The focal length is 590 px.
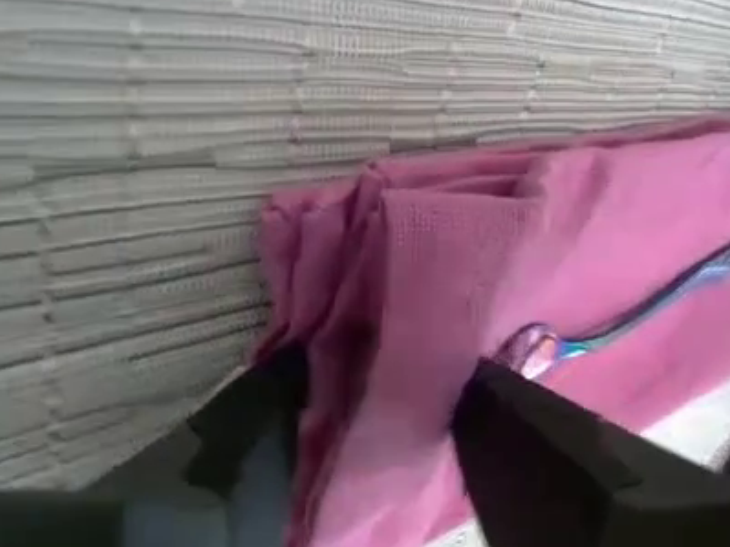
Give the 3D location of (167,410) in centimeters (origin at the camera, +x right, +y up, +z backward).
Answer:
(-3.1, -2.1, -9.0)

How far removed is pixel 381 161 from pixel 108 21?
0.140 ft

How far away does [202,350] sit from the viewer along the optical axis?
0.291 ft

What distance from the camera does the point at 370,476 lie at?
96 mm

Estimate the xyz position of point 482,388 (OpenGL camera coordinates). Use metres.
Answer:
(0.017, -0.017, -0.090)

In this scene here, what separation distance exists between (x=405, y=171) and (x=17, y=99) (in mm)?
53

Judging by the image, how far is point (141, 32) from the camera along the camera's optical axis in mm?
63

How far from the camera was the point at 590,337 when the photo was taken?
0.469 feet

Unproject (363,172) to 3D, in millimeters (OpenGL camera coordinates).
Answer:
(0, 15, -89)

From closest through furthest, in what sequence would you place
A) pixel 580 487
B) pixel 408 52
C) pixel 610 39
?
pixel 580 487, pixel 408 52, pixel 610 39

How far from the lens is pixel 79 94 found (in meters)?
0.062

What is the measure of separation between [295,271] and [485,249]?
0.096ft

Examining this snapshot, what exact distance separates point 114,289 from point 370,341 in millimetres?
37

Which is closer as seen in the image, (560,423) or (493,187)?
(560,423)

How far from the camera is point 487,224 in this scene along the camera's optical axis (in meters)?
0.092

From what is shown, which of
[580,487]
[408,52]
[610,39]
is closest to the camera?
[580,487]

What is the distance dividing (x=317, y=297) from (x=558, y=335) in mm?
67

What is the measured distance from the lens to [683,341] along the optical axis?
0.184 meters

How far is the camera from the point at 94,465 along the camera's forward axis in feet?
0.282

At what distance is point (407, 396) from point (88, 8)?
0.067 m

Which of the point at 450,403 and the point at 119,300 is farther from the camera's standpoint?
the point at 450,403

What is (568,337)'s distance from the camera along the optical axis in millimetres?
137
